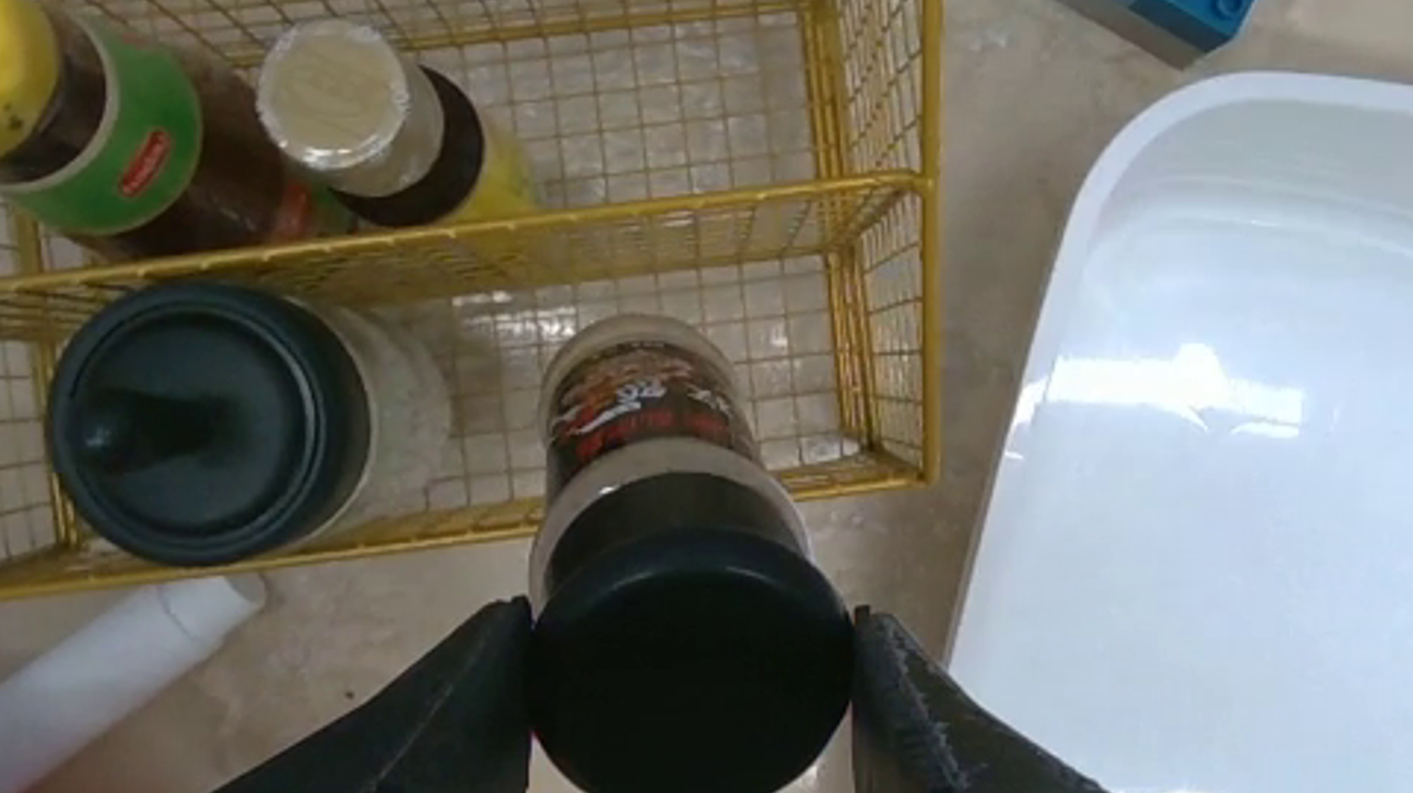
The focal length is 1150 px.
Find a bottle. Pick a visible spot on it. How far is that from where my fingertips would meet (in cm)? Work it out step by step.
Where the fingertips would meet: pixel (689, 624), depth ≈ 14.8 cm
Bottle: pixel (124, 139), depth ≈ 20.5 cm
Forward = object depth - fingertip depth = 20.5 - 14.8 = 5.7 cm
Right of the fingertips ≈ -10.5 cm
Down from the fingertips ≈ -7.8 cm
Total distance = √(forward² + right² + down²) = √(5.7² + (-10.5)² + (-7.8)²) = 14.3 cm
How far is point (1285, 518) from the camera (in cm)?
41.4
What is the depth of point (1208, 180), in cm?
39.1
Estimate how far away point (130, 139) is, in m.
0.206
